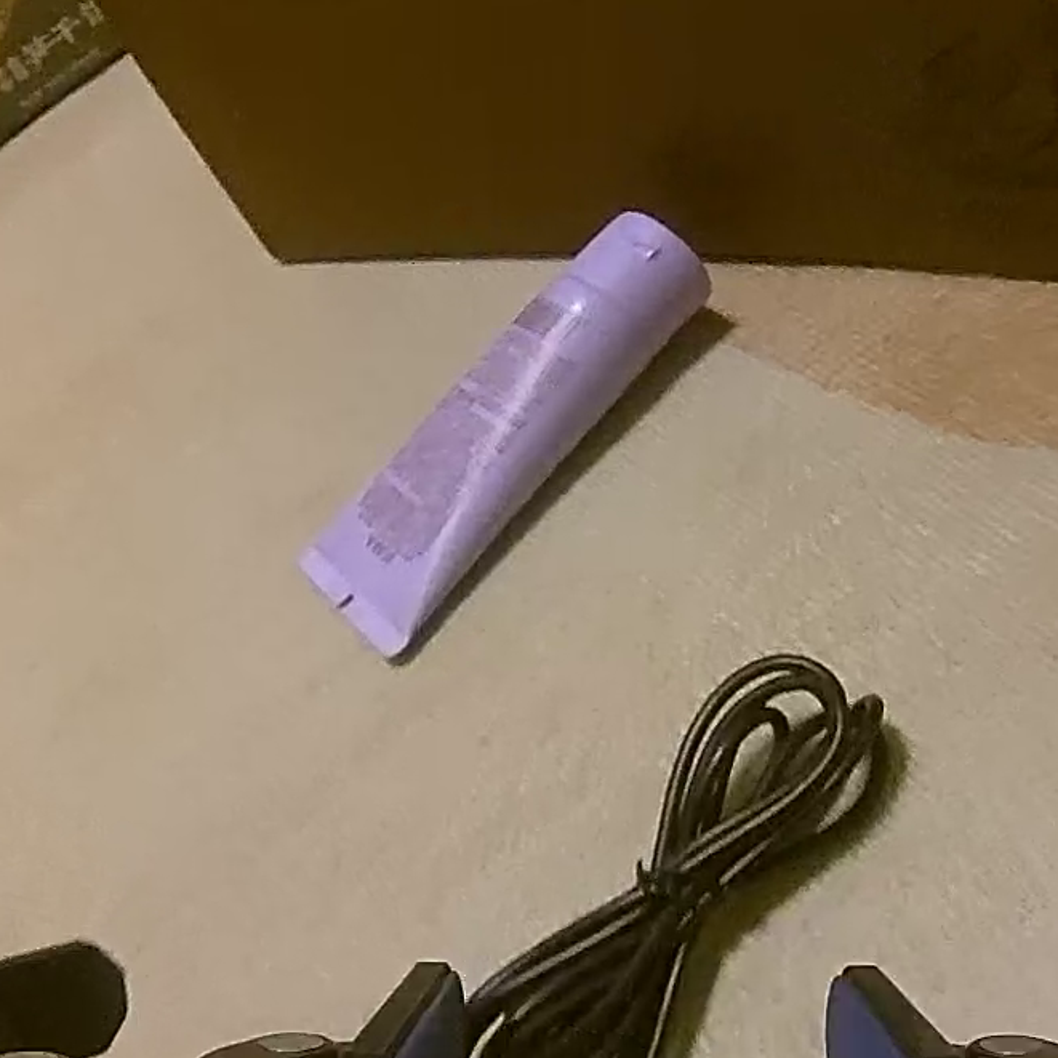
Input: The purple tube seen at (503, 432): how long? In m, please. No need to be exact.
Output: 0.11 meters
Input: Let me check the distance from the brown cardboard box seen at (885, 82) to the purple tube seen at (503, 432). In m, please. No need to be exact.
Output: 0.11 meters
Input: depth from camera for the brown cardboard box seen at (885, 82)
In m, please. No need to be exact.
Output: 0.21 meters
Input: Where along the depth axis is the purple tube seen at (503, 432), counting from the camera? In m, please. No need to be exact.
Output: 0.25 meters
